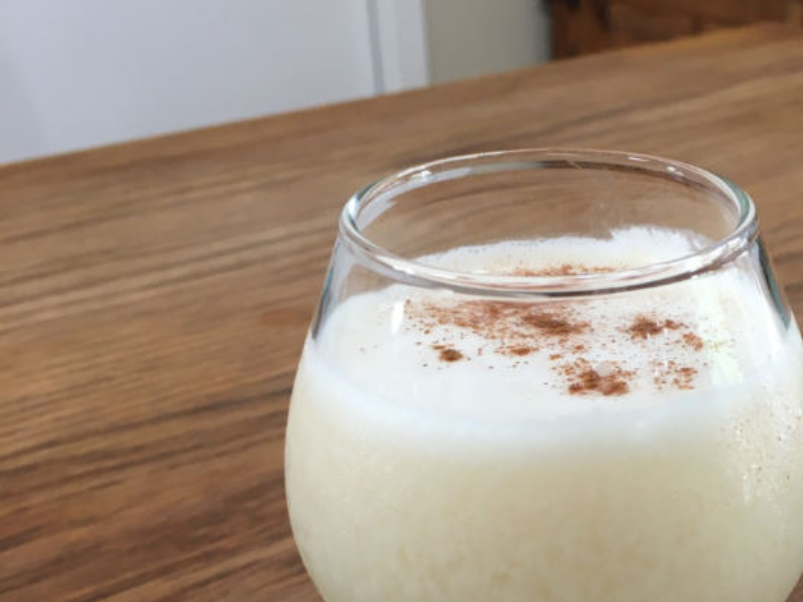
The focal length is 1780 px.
How much length does the glass rim have, in centimeters? Round it. Spell it out.
Six centimetres.
